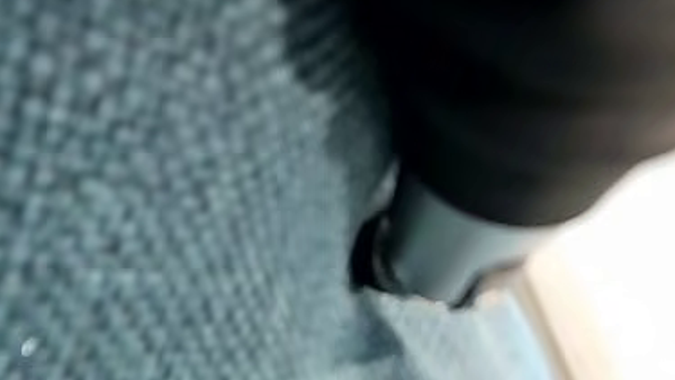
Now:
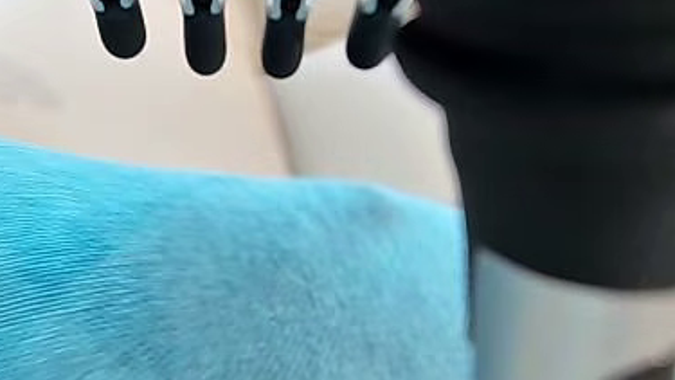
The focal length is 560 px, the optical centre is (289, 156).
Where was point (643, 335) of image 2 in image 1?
moved
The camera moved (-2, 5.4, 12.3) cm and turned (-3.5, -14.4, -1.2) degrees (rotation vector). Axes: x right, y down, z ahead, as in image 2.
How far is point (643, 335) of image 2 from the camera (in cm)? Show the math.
In image 1: it moved, so can't triangulate
Estimated depth ≈ 6.4 cm
